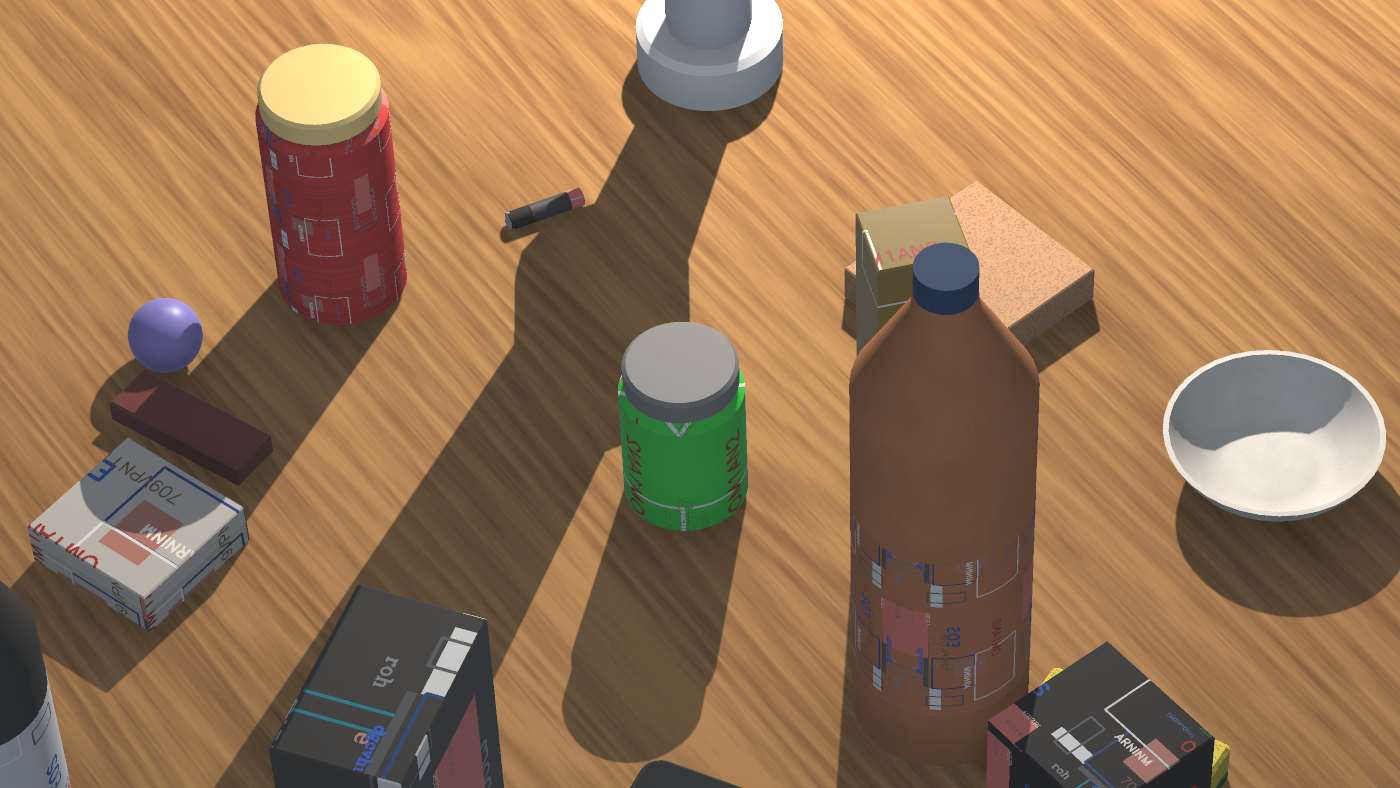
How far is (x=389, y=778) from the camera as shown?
6.767 ft

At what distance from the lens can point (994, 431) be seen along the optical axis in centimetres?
210.0

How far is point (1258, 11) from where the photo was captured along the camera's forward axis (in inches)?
103.36

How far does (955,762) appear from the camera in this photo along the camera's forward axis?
2.269m

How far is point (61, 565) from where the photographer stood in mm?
2360

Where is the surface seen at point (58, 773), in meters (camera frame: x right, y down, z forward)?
(-0.301, 0.178, 2.161)

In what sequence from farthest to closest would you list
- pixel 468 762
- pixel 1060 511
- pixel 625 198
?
pixel 625 198 → pixel 1060 511 → pixel 468 762

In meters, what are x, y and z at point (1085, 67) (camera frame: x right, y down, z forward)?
(0.218, -0.184, 2.599)

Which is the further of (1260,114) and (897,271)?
(1260,114)

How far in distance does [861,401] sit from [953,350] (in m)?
0.058

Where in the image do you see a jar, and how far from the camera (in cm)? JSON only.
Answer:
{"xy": [331, 184], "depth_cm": 239.6}

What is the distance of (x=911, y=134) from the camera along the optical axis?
2.567 meters

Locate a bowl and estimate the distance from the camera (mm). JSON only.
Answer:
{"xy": [1274, 434], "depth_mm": 2405}

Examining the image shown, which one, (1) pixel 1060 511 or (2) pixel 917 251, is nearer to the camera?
(2) pixel 917 251

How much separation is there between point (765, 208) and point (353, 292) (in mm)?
238

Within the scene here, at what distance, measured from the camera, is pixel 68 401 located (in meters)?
2.451

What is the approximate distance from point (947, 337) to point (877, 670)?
0.742 feet

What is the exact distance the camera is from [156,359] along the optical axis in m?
2.439

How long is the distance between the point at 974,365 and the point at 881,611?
16.7cm
